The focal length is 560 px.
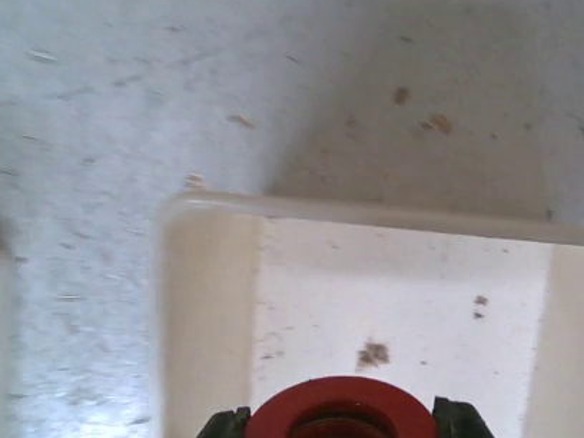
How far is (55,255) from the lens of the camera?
0.600ft

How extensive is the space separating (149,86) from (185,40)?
0.018m

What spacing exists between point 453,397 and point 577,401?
0.134 ft

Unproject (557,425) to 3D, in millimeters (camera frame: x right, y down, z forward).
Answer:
(88, 68, 175)

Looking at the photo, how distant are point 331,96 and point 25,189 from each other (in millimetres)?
101

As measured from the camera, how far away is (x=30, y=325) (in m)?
0.187

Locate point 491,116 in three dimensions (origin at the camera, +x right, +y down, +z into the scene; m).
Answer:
(0.060, -0.031, 0.164)

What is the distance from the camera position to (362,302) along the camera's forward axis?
0.175 meters

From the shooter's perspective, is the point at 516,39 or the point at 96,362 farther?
the point at 96,362

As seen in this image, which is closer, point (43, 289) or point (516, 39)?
point (516, 39)

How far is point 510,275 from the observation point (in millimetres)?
169

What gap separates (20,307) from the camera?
7.34 inches

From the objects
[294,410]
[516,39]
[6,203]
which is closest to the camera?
[294,410]

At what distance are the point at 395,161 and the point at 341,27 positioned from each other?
0.042 metres

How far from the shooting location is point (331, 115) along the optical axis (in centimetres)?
16.8

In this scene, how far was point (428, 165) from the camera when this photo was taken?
168mm

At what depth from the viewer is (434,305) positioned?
0.568 feet

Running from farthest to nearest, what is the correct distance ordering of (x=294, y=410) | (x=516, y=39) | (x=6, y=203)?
(x=6, y=203) > (x=516, y=39) > (x=294, y=410)

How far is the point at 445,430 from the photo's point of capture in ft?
0.266

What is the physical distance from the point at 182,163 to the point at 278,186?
3.0cm

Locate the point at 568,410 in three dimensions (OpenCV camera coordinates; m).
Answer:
(0.091, 0.063, 0.174)

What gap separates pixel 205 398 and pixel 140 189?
0.071 metres

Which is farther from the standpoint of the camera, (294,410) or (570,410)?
(570,410)
